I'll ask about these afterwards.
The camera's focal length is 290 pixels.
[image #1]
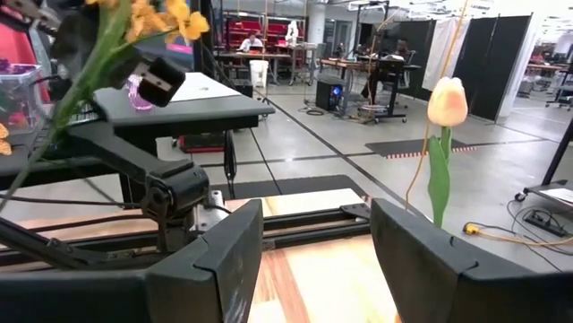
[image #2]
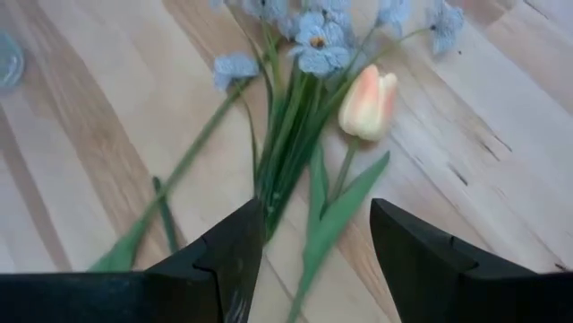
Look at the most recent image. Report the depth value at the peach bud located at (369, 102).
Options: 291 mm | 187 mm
187 mm
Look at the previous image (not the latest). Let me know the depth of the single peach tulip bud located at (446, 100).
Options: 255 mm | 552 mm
255 mm
